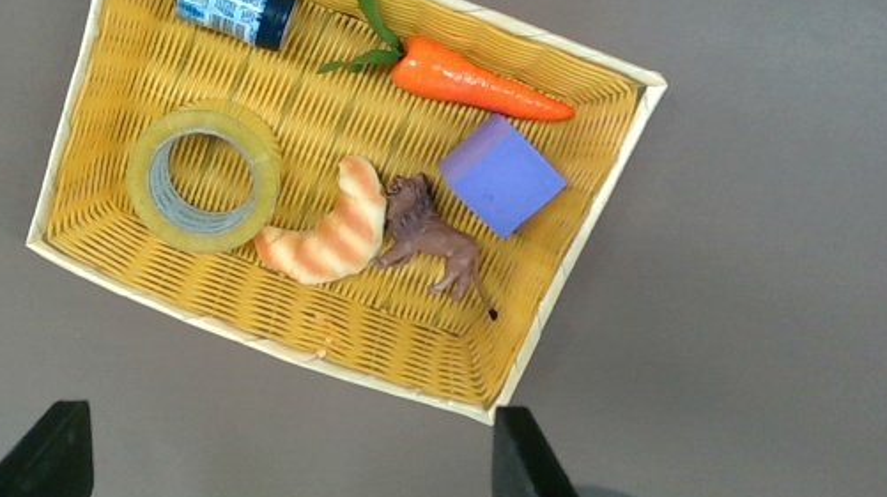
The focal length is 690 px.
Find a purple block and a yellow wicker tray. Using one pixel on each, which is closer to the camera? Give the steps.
Purple block: pixel (494, 170), depth ~ 48.2 cm
Yellow wicker tray: pixel (372, 329), depth ~ 56.0 cm
Comparison: 48.2 < 56.0
Closer to the camera: purple block
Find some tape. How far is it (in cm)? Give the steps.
Location: (185, 227)
Edge pixels: (126, 176), (278, 176)
Span in pixels = 278 - 126 = 152 px
True span ~ 11.3 cm
Depth = focal length * true span / span in pixels = 690 * 11.3 / 152 = 51.3 cm
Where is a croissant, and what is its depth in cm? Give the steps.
Location: (333, 250)
Edge pixels: (285, 272), (381, 189)
Span in pixels = sqrt((381 - 285)**2 + (272 - 189)**2) = 127 px
True span ~ 10.1 cm
Depth = focal length * true span / span in pixels = 690 * 10.1 / 127 = 54.9 cm
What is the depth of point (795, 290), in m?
0.556
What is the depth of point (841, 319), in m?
0.559
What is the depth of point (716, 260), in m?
0.554
